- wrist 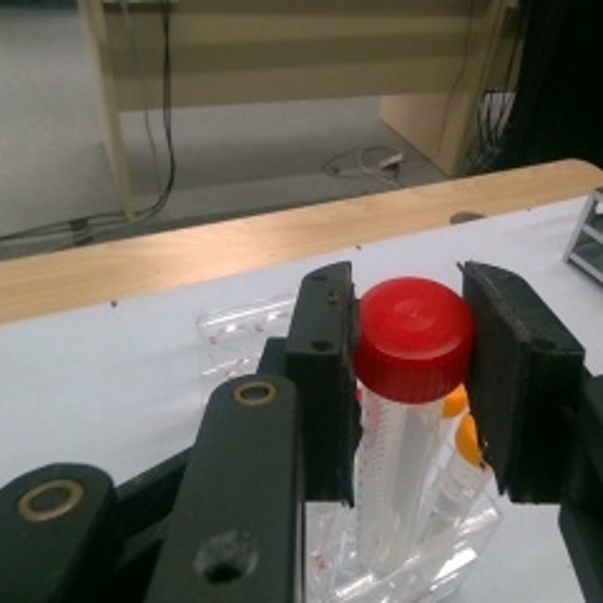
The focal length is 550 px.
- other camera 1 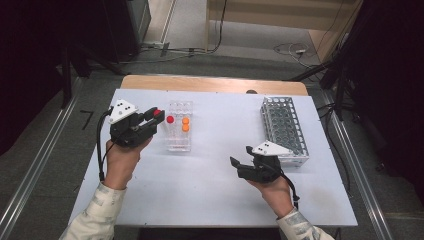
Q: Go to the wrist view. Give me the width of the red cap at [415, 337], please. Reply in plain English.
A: Looks like 0.8 inches.
